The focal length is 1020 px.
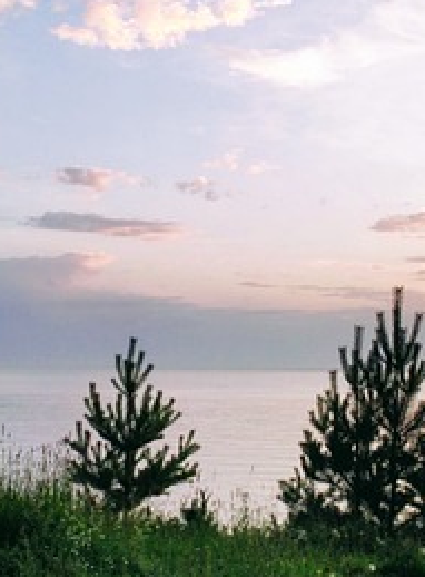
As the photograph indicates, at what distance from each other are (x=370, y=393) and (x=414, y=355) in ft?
3.24

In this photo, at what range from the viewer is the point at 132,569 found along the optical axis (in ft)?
39.6

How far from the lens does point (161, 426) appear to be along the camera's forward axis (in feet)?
57.5

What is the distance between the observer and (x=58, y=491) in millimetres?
14096

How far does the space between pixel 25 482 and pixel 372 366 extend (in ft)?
21.2

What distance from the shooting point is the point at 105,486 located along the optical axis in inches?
693

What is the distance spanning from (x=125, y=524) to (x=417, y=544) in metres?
4.60

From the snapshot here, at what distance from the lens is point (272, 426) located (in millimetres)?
79563

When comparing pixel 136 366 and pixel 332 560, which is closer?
pixel 332 560

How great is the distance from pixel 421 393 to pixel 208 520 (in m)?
4.33

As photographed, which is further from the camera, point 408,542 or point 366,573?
point 408,542

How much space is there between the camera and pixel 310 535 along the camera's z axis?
16437 millimetres

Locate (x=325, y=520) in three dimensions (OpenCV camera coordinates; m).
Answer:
(1.93, 3.95, 17.70)

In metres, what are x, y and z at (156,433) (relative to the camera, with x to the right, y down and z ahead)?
(-0.95, 2.47, 17.47)

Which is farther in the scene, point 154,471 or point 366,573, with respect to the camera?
point 154,471

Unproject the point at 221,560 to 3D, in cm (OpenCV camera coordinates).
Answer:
(10, 328, 1252)

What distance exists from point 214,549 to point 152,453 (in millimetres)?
4550

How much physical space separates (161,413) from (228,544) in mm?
4297

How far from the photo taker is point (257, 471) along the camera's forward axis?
4500cm

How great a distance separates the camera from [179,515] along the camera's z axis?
17151 millimetres

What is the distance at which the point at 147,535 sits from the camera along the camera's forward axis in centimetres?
1406
